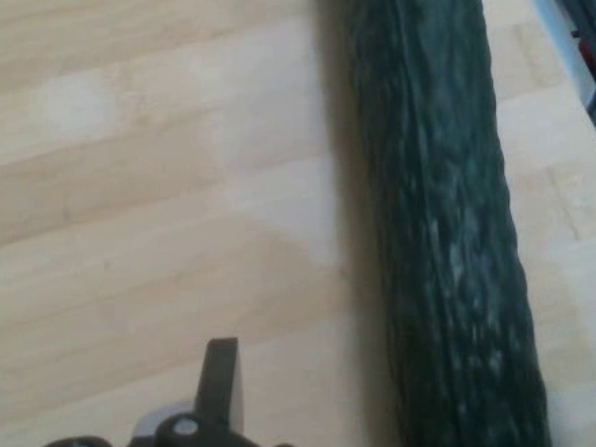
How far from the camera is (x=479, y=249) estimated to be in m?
0.202

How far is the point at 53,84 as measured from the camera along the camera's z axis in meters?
0.245

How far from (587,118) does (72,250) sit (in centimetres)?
15.7

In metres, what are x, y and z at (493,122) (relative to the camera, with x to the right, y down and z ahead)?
(0.052, -0.027, 0.218)

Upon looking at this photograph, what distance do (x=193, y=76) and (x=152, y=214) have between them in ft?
0.153

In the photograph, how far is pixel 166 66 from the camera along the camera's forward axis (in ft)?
0.817

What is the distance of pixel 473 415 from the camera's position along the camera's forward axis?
7.44 inches

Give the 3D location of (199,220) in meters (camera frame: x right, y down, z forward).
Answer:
(-0.028, -0.001, 0.232)

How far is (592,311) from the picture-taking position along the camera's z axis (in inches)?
9.07

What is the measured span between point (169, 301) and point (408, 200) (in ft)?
0.232

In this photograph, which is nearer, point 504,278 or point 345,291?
point 504,278

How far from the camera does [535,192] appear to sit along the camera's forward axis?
24.2 centimetres

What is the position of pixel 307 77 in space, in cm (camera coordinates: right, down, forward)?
(0.3, -4.5, 25.0)

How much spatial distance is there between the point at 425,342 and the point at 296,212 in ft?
0.190

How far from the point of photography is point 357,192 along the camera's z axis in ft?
0.781

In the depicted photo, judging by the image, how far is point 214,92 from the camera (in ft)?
0.811

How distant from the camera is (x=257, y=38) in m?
0.254

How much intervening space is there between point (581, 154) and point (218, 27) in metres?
0.117

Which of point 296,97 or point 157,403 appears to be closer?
point 157,403

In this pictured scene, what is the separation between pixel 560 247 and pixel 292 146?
0.082 metres
